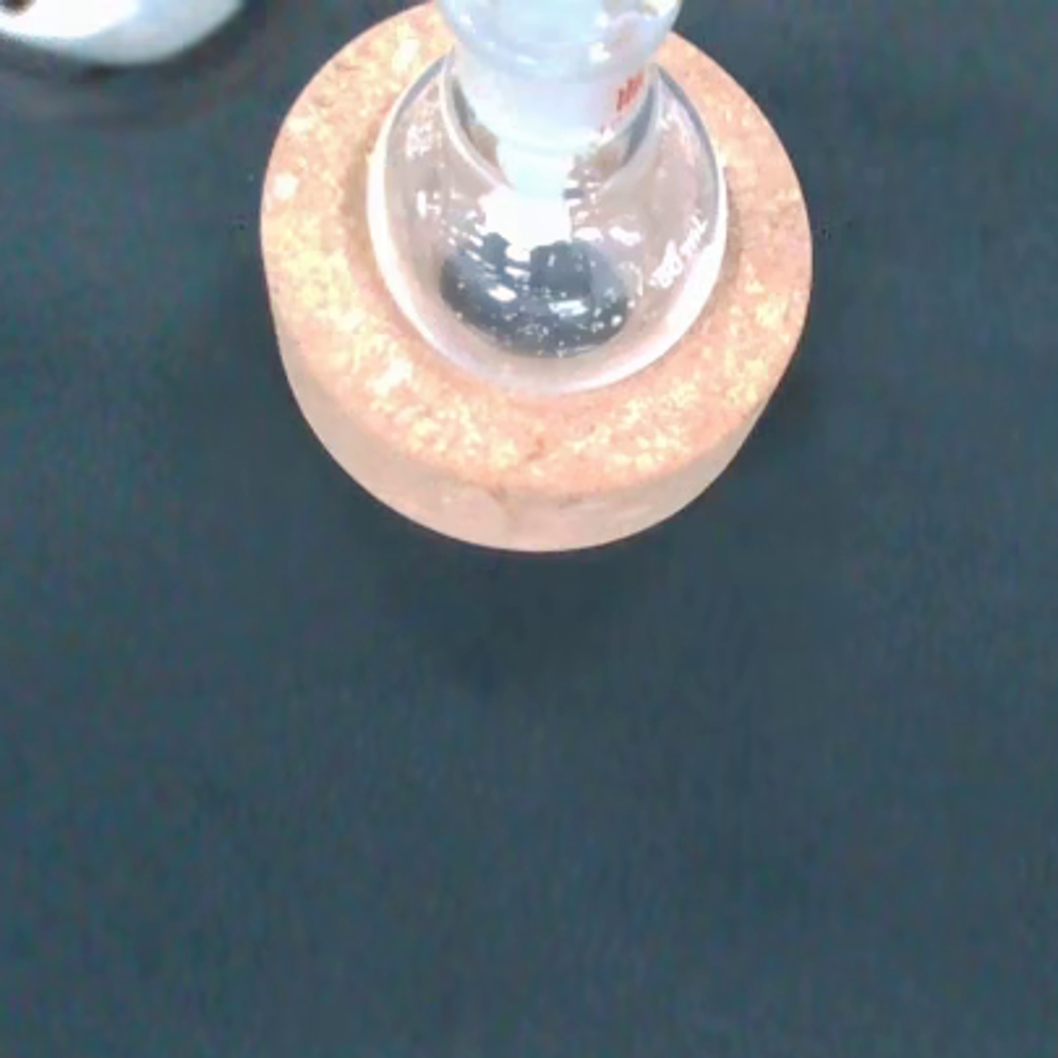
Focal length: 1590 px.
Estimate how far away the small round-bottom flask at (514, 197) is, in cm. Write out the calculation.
True size ≈ 4.9 cm
Opposite edges: (369, 197), (724, 197)
Size in the image = 724 − 369 = 355 px
Depth = focal length × true size / size in the image = 1590 × 4.9 / 355 = 21.9 cm
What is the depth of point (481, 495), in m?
0.223
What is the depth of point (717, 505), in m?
0.253
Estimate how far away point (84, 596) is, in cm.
23.1
